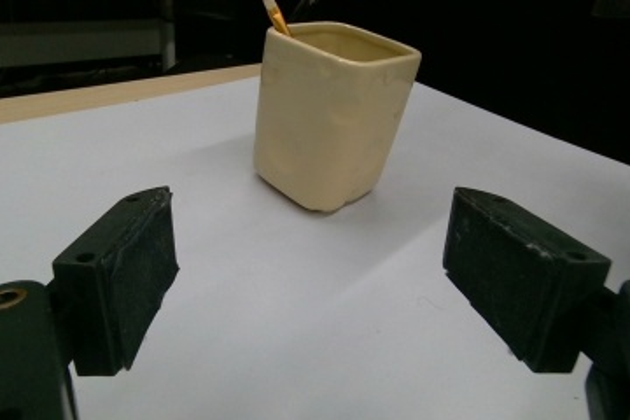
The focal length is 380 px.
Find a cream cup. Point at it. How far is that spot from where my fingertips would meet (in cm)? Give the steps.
Where the fingertips would meet: at (320, 217), depth ≈ 11.2 cm
Cream cup: at (335, 112), depth ≈ 22.6 cm
Ahead = object depth − fingertip depth = 22.6 − 11.2 = 11.4 cm
Right of the fingertips ≈ 1.9 cm
Down from the fingertips ≈ -6.0 cm
Straight-line distance = √(ahead² + right² + down²) = √(11.4² + 1.9² + (-6.0)²) = 13.0 cm
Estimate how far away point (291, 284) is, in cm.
22.5
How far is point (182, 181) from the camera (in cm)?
29.1
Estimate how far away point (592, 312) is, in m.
0.071
